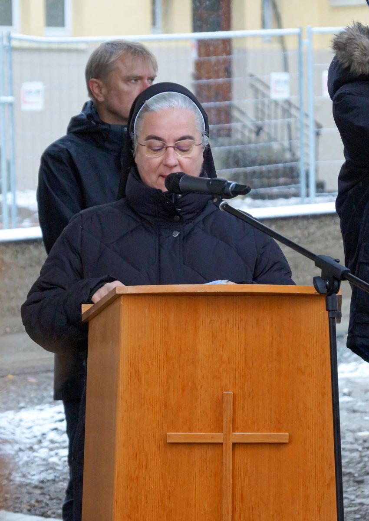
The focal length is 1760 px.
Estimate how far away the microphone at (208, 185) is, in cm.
412.5
